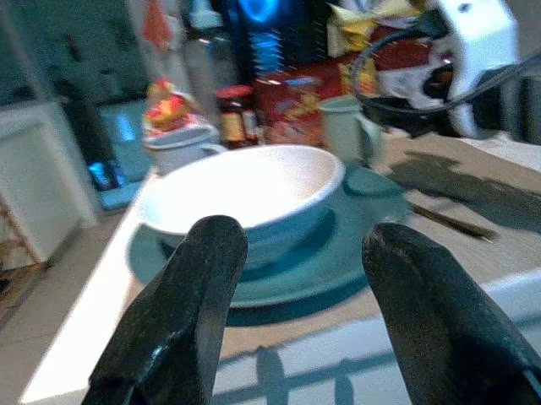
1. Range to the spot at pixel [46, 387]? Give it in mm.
206 mm
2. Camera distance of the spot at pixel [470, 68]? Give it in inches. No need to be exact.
9 in
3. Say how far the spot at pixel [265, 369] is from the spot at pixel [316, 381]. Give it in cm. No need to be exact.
5 cm
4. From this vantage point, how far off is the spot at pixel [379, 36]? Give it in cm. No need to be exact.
50 cm
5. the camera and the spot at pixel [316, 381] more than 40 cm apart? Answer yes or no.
no
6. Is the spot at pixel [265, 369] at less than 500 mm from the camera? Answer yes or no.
yes
